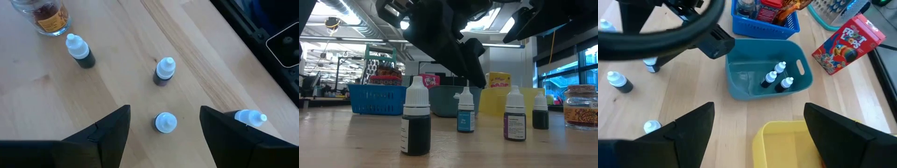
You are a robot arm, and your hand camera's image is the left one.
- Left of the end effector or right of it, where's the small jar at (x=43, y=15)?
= left
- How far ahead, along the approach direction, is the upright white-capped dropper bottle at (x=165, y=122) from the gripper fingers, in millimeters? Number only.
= 8
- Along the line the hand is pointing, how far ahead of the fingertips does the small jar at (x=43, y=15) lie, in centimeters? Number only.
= 6.4
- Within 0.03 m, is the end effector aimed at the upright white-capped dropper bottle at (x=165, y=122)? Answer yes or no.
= Yes
